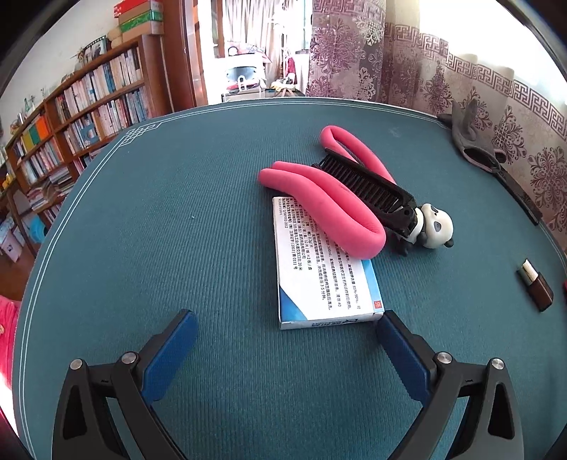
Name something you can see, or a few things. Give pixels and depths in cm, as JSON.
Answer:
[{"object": "teal table cover", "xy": [160, 230], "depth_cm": 15.3}, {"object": "black comb", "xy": [369, 186], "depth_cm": 14.7}, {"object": "pink foam tube", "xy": [330, 198], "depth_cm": 12.7}]

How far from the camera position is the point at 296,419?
0.08 meters

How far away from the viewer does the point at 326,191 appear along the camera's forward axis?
0.446ft

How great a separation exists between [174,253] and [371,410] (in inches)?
6.24

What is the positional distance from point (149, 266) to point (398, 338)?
160 mm

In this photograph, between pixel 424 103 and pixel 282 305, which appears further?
pixel 424 103

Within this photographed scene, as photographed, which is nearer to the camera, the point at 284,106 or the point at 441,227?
the point at 441,227

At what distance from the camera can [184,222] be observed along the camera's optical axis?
6.21 inches

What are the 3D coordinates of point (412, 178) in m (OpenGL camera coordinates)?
(0.133, 0.075, -0.195)

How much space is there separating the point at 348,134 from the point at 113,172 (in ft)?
0.99

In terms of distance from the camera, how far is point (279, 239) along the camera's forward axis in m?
0.13

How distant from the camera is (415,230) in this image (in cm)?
12.7

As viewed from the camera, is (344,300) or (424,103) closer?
(344,300)

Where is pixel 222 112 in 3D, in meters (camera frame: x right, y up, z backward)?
(-0.106, 0.226, -0.297)

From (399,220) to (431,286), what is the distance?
5.2 centimetres

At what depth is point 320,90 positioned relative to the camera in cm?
39.6

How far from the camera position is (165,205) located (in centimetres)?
17.0

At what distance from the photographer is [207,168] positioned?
0.653 feet
